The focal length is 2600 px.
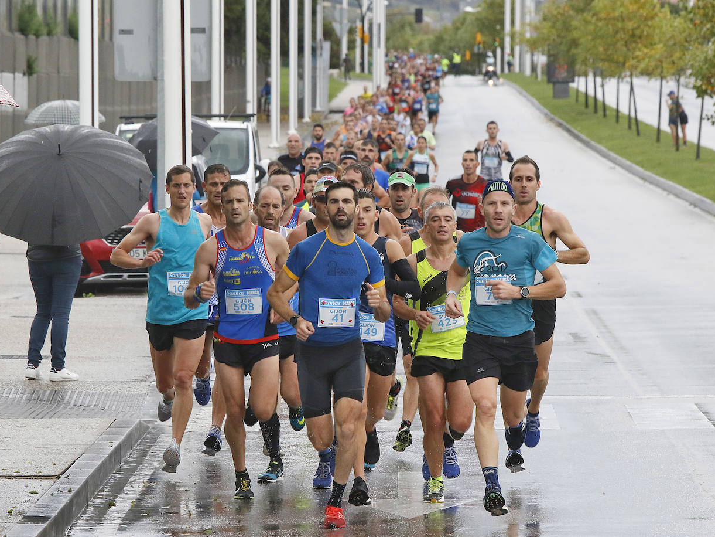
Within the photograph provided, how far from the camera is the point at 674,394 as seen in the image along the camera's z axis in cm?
2274

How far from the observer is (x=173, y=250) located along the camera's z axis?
59.3 ft

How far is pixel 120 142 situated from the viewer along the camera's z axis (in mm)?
21478

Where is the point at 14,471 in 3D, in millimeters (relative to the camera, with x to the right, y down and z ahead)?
(-2121, 1256, 16089)

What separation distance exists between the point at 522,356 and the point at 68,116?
3970cm

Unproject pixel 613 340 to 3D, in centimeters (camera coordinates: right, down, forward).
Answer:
(281, 79, 2844)

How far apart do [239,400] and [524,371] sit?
1.82 m

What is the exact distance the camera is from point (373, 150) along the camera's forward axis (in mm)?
34124

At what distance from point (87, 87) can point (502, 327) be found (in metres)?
20.2

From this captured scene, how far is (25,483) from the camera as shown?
15.5 m

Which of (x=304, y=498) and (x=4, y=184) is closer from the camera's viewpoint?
(x=304, y=498)

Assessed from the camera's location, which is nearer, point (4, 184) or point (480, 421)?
point (480, 421)

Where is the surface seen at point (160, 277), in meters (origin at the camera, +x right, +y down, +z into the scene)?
(-1.37, 0.06, 18.07)

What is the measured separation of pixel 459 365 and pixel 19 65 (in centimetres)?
5085

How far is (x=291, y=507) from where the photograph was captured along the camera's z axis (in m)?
15.6

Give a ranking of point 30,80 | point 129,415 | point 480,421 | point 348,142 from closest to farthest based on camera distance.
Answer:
point 480,421
point 129,415
point 348,142
point 30,80

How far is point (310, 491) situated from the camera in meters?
16.5

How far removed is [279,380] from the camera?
57.4 ft

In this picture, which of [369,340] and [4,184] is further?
[4,184]

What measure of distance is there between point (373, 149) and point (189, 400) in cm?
1700

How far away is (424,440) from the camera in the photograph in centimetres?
1620

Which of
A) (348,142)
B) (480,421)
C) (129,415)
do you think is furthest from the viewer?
(348,142)

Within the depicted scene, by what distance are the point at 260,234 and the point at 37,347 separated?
22.9ft
